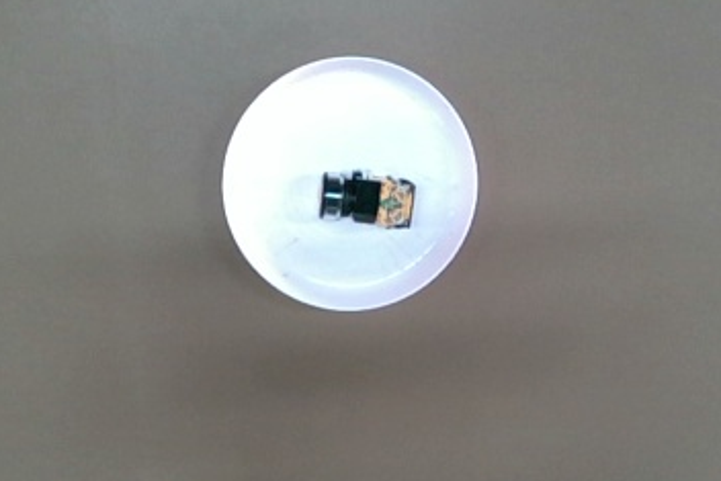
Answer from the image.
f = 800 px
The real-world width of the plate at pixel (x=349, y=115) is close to 185 mm.
